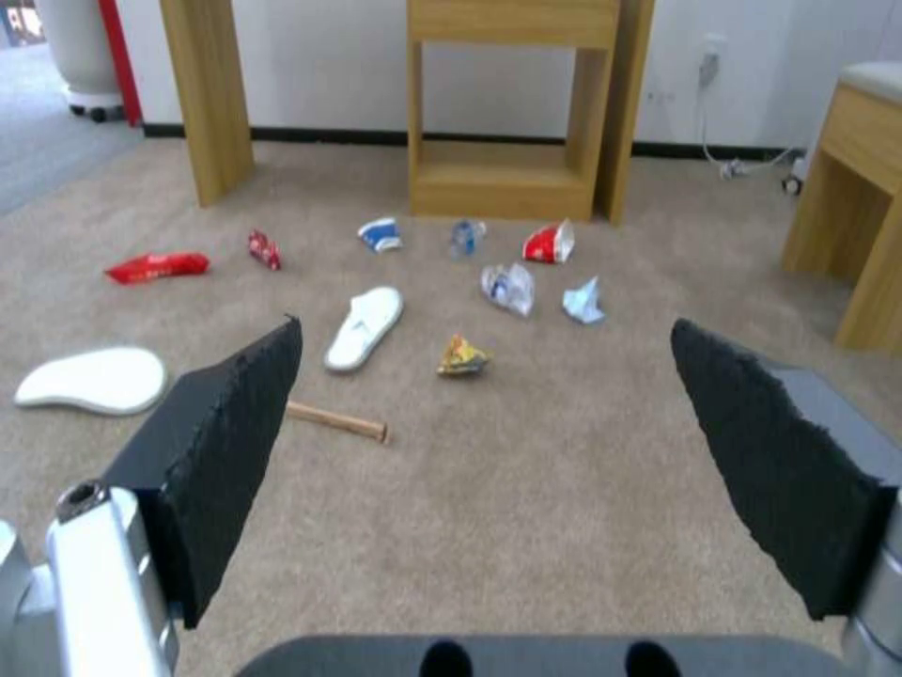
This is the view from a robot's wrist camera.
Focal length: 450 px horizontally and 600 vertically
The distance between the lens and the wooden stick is 786 mm.
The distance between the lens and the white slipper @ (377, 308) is 1007 mm.
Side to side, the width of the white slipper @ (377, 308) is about 88 mm.
